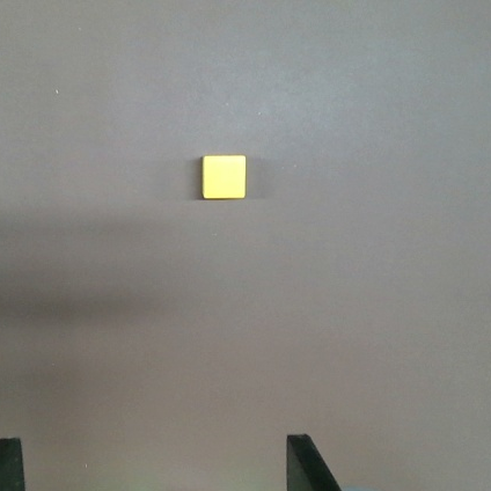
Query: Could you tell me the side and height adjustment to line the gripper up with the yellow block at 224,170? Give it in cm.
Result: right: 6.3 cm; up: 14.8 cm
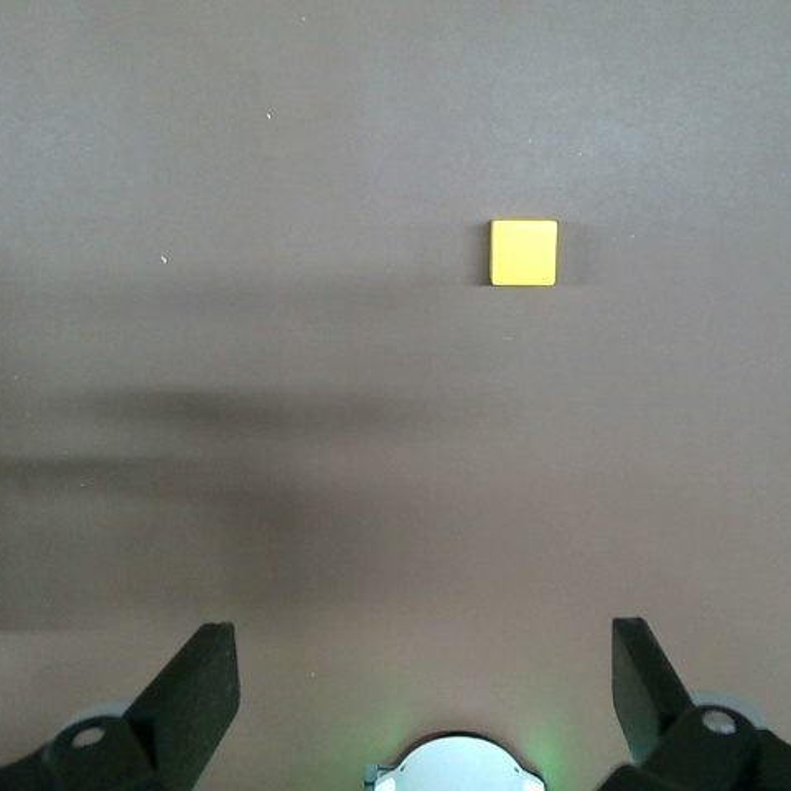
Query: Could you tell me the side and height adjustment to line the gripper up with the yellow block at 523,256? Give it in cm.
Result: right: 6.0 cm; up: 13.3 cm
